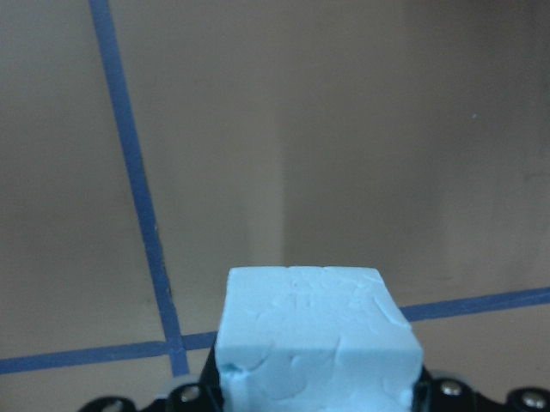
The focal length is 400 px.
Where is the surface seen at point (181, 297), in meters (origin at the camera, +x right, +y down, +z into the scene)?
(-0.055, 0.053, 0.233)

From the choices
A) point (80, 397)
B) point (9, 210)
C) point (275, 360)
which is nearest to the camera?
point (275, 360)

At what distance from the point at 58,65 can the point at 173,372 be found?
18.6cm

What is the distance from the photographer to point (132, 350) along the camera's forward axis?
240 millimetres

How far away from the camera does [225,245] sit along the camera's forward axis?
226mm

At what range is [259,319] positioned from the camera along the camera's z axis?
128 millimetres

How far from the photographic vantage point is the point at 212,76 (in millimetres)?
210

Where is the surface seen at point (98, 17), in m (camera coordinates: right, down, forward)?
(-0.093, -0.098, 0.207)

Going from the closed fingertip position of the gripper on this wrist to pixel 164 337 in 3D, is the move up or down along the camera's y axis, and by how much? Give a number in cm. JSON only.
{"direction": "down", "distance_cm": 2.1}

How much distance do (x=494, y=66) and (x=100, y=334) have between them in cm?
26.5

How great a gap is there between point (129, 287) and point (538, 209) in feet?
0.765

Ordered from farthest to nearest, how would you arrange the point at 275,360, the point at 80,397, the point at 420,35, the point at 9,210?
the point at 80,397, the point at 9,210, the point at 420,35, the point at 275,360

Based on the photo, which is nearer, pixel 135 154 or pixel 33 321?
pixel 135 154

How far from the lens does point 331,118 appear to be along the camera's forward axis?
0.695 feet

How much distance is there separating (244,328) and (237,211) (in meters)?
0.106

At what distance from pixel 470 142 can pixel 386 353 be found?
14.2cm

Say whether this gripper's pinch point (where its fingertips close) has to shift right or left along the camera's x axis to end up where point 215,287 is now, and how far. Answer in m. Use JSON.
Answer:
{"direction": "left", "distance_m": 0.047}

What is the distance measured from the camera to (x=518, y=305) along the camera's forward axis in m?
0.226

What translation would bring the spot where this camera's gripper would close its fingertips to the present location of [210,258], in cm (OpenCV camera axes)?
(-4.9, -2.8, 6.8)

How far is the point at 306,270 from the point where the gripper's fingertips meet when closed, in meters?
0.031

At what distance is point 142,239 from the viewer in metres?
0.227

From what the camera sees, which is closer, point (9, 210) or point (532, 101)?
point (532, 101)

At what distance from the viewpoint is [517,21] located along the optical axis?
0.655 feet

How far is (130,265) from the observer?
9.08 inches

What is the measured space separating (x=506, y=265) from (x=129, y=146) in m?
0.219

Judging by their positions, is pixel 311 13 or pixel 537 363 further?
pixel 537 363

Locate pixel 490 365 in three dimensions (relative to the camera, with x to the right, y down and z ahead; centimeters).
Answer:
(12.5, 9.4, 23.4)
